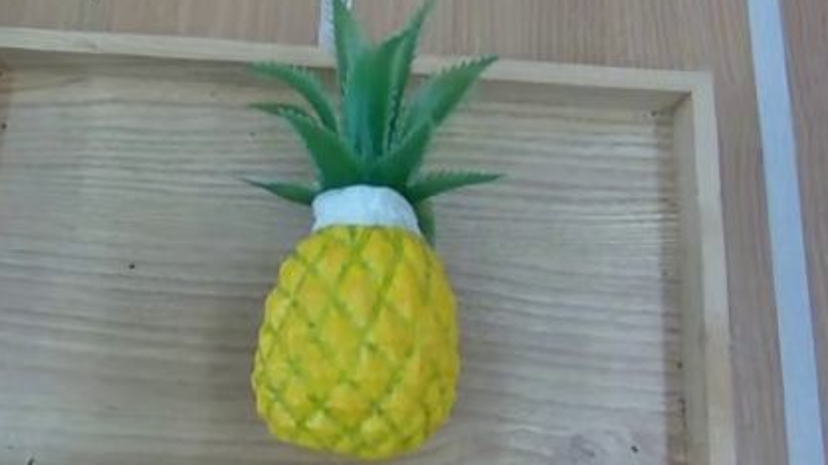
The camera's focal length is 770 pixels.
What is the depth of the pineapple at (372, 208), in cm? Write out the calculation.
True size ~ 11.0 cm
Endpoints: (363, 458), (378, 44)
Size in pixels = sqrt((378 - 363)**2 + (458 - 44)**2) = 414 px
Depth = focal length * true size / size in pixels = 770 * 11.0 / 414 = 20.5 cm
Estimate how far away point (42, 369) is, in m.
0.252
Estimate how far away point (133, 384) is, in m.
0.251
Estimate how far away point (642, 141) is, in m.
0.269
